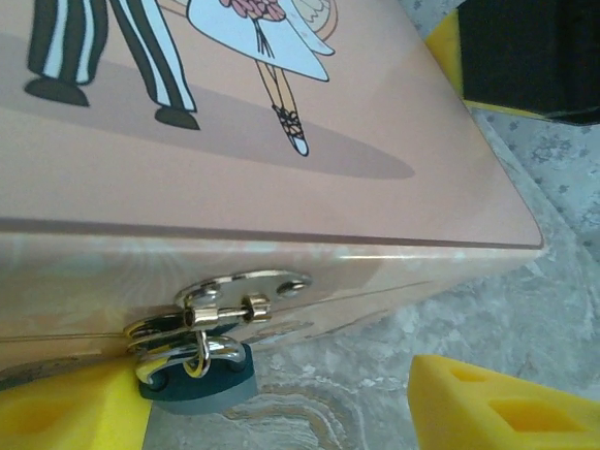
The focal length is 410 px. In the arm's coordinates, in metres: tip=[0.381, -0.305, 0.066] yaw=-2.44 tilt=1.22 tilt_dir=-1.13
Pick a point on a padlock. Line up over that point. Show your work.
Padlock: at (198, 385)
Going straight down, the gripper lands at: (190, 420)
Offset right in the image: about -0.018 m
Offset up in the image: about -0.004 m
Image right, in the arm's axes = (cos(yaw), sin(yaw)) = (cos(-2.44), sin(-2.44)) = (-0.764, -0.645)
Image up, in the arm's axes = (-sin(yaw), cos(yaw)) = (0.645, -0.764)
Move = offset right * image right + offset up * image up = -0.018 * (-0.764, -0.645) + (-0.004) * (0.645, -0.764) = (0.011, 0.015) m
New position = tip + move = (0.381, -0.305) + (0.011, 0.015) = (0.392, -0.290) m
Length of the move = sqrt(0.011^2 + 0.015^2) = 0.019 m
Lined up before the move (within 0.02 m)? 0.019 < 0.02, so yes
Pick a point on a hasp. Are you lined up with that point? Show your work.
Hasp: at (240, 292)
Going straight down, the gripper lands at: (190, 420)
Offset right in the image: about -0.024 m, ignoring height (the point only appears right of the landing spot because of the viewpoint)
Offset up in the image: about 0.004 m
Image right, in the arm's axes = (cos(yaw), sin(yaw)) = (cos(-2.44), sin(-2.44)) = (-0.764, -0.645)
Image up, in the arm's axes = (-sin(yaw), cos(yaw)) = (0.645, -0.764)
Move = offset right * image right + offset up * image up = -0.024 * (-0.764, -0.645) + 0.004 * (0.645, -0.764) = (0.021, 0.012) m
New position = tip + move = (0.381, -0.305) + (0.021, 0.012) = (0.402, -0.293) m
Length of the move = sqrt(0.021^2 + 0.012^2) = 0.024 m
Lined up (within 0.02 m)? 0.024 >= 0.02, so no
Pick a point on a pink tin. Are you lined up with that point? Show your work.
Pink tin: at (250, 194)
Going straight down, the gripper lands at: (190, 420)
Offset right in the image: about -0.032 m, ignoring height (the point only appears right of the landing spot because of the viewpoint)
Offset up in the image: about 0.012 m
Image right, in the arm's axes = (cos(yaw), sin(yaw)) = (cos(-2.44), sin(-2.44)) = (-0.764, -0.645)
Image up, in the arm's axes = (-sin(yaw), cos(yaw)) = (0.645, -0.764)
Move = offset right * image right + offset up * image up = -0.032 * (-0.764, -0.645) + 0.012 * (0.645, -0.764) = (0.032, 0.011) m
New position = tip + move = (0.381, -0.305) + (0.032, 0.011) = (0.413, -0.294) m
Length of the move = sqrt(0.032^2 + 0.011^2) = 0.034 m
Lined up (within 0.02 m)? 0.034 >= 0.02, so no
